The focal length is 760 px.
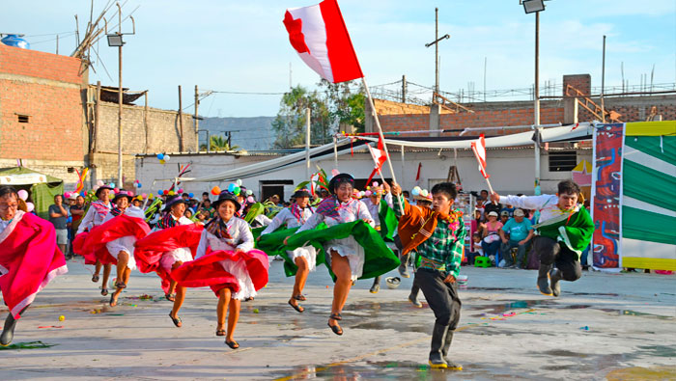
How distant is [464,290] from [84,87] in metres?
26.8

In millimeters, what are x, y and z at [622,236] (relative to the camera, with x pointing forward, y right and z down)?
(14977, 5612, 915)

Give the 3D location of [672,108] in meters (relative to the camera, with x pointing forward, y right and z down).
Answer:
(37.03, 16.33, -4.00)

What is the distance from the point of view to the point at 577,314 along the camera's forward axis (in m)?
9.22

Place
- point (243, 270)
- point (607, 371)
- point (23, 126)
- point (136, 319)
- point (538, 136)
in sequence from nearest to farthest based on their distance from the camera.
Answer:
point (607, 371) < point (243, 270) < point (136, 319) < point (538, 136) < point (23, 126)

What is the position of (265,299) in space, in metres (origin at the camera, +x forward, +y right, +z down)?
(10.84, -1.04, 1.56)

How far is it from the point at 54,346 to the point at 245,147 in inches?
2381

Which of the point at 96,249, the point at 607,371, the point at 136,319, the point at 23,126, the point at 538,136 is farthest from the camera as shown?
the point at 23,126

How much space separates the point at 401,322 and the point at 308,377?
297cm

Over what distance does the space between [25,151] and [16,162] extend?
576mm

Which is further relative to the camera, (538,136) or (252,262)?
(538,136)

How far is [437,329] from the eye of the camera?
6207 mm

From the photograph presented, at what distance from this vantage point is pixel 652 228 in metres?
14.8

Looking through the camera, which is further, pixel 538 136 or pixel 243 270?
pixel 538 136

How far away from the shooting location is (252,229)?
36.5ft

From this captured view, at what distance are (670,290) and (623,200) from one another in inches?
135

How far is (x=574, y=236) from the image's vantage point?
9.48m

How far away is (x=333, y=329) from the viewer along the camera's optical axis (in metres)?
7.15

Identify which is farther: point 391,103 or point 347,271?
point 391,103

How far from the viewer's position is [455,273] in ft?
20.8

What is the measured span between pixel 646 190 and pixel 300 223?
307 inches

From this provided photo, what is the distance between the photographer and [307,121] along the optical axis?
2023cm

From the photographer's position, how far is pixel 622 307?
997cm
